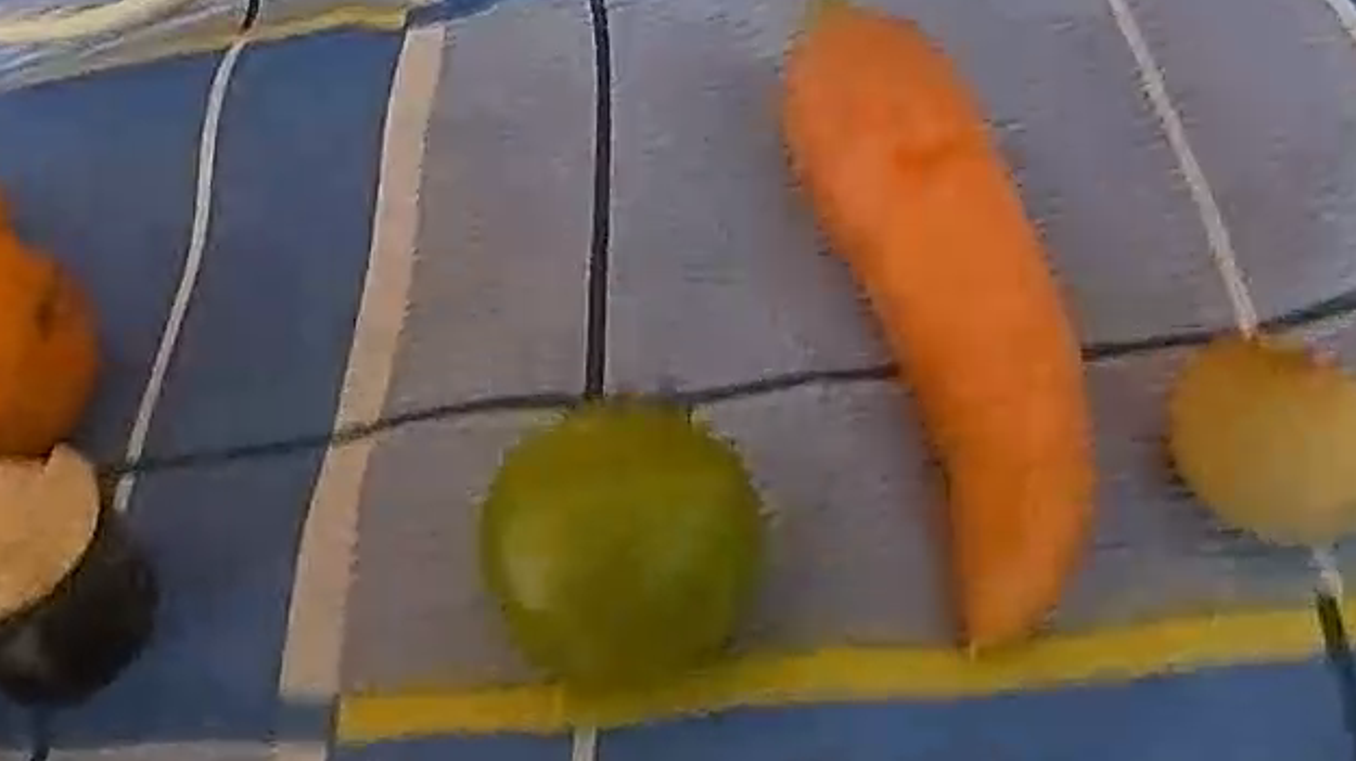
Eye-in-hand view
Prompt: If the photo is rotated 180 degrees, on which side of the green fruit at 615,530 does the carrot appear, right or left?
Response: left

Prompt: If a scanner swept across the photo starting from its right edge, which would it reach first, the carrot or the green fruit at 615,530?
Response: the carrot

